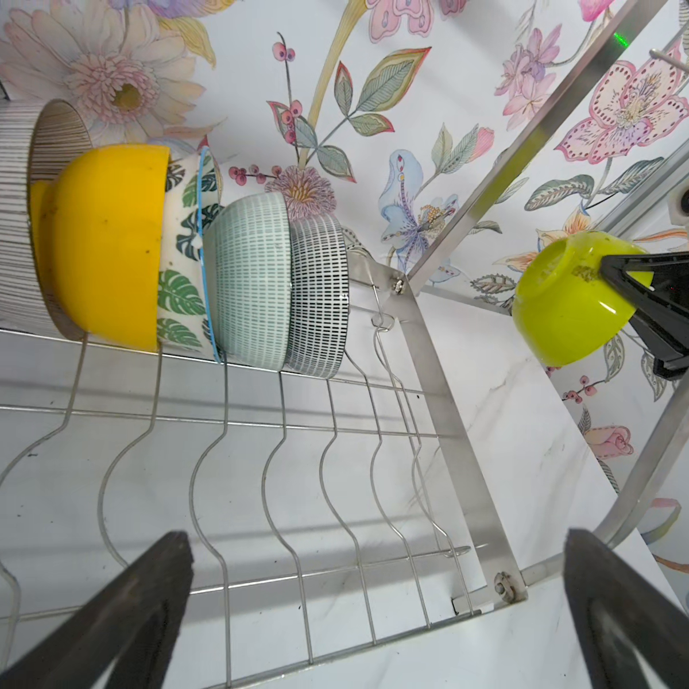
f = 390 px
**Question:** Need the left-right offset of the lime green bowl @ <567, 298> wrt the fingertips.
**Answer:** Right: 13.3 cm.

**Question:** The lime green bowl @ <567, 298> — depth?
**Answer:** Roughly 27.2 cm.

